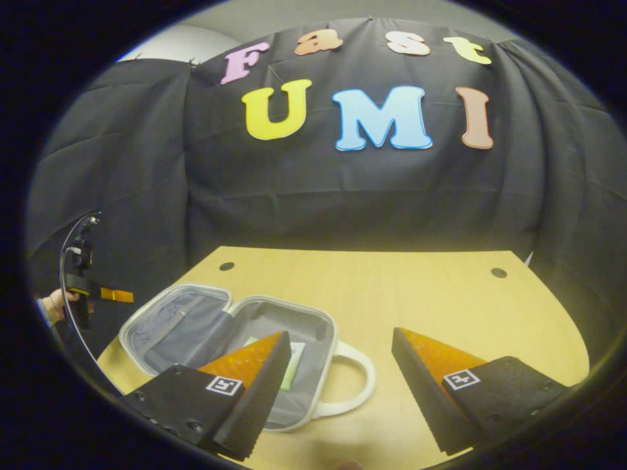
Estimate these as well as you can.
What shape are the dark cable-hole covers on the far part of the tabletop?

They are round.

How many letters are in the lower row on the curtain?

There are three letters in the lower row.

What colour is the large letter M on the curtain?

Light blue

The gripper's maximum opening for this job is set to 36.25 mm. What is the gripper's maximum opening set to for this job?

The gripper's maximum opening is set to 36.25 mm.

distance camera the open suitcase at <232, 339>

32.8 centimetres

